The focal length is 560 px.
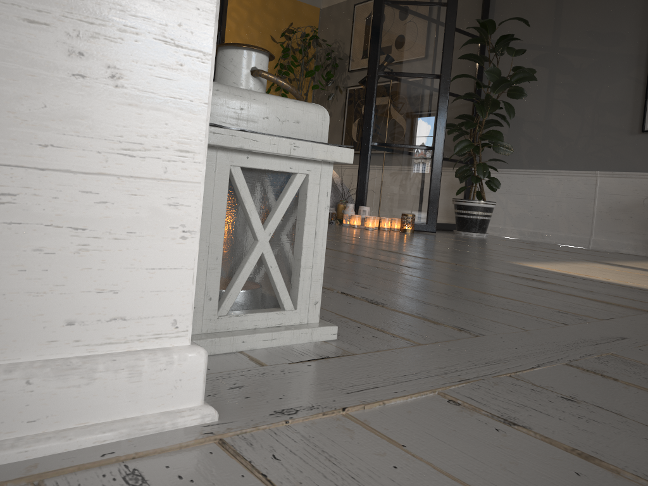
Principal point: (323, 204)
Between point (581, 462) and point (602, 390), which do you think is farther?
point (602, 390)

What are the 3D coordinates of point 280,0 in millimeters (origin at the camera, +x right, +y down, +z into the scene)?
(-535, -2517, 6916)

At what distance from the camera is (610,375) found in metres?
0.88

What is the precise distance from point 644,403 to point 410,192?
362cm

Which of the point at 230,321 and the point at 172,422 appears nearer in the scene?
the point at 172,422

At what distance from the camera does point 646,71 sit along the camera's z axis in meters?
4.08

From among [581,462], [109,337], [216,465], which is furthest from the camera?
[581,462]

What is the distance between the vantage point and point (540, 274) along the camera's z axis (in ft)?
7.24

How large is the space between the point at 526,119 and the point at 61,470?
16.0 ft

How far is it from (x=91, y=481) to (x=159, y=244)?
0.69 ft

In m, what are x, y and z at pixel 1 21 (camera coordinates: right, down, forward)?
(-0.26, -0.15, 0.45)

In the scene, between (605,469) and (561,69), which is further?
(561,69)

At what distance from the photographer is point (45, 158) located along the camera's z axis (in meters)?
0.48

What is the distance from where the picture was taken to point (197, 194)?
568mm

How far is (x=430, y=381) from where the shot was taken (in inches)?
30.0

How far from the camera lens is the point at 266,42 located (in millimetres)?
6835

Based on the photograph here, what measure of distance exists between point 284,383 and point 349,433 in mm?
141

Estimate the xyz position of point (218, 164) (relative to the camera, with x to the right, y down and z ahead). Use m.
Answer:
(-0.15, -0.06, 0.80)

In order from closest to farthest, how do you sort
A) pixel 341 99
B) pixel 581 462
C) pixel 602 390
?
pixel 581 462 → pixel 602 390 → pixel 341 99

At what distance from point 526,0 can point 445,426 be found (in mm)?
5005

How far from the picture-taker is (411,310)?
125 cm

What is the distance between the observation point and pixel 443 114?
4298 millimetres

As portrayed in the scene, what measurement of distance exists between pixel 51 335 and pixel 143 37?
0.93 feet
